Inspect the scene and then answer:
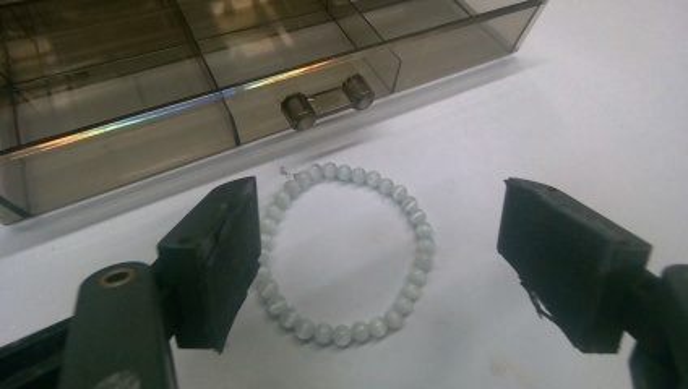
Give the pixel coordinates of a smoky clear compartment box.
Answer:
(122, 98)

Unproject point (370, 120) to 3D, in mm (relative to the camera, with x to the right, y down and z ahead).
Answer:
(12, -32, 154)

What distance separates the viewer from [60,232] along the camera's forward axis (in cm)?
11.8

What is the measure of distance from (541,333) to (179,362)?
0.11 m

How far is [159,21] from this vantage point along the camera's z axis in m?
0.17

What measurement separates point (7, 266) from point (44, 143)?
4.6 centimetres

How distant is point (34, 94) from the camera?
144mm

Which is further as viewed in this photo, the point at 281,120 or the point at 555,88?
the point at 555,88

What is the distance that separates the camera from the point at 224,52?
166mm

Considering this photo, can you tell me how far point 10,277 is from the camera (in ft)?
0.36

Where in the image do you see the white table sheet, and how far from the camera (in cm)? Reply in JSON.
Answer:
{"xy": [568, 104], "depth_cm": 17.0}

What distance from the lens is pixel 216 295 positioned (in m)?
0.07

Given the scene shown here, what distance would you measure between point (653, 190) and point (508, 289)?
86mm

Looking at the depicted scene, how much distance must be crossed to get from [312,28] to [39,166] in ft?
0.43

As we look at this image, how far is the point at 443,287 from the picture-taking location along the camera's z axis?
0.391ft

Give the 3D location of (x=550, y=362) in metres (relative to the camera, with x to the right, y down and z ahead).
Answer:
(0.065, 0.053, 0.110)

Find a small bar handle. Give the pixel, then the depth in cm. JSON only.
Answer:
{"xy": [326, 101], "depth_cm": 13.1}

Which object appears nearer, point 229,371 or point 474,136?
point 229,371

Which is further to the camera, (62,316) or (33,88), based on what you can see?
(33,88)

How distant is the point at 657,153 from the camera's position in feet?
0.52
